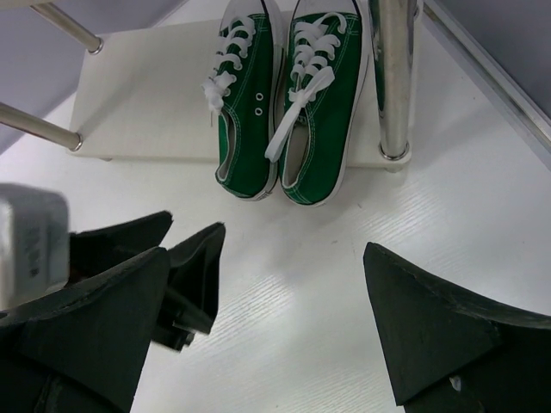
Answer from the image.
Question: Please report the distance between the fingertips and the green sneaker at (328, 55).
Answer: about 27.5 centimeters

